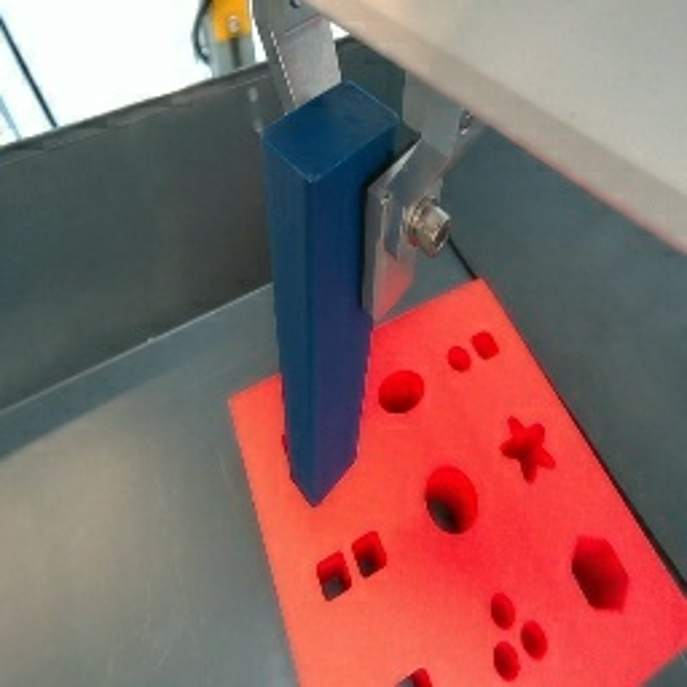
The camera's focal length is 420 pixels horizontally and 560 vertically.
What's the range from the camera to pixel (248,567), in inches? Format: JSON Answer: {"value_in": 12.1}
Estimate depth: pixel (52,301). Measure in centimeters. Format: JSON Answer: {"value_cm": 34.1}
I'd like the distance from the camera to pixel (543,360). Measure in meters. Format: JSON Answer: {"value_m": 0.381}
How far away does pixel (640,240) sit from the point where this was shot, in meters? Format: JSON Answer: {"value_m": 0.336}
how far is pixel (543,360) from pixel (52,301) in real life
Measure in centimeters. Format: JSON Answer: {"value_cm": 42.7}
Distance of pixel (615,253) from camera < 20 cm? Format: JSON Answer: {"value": false}
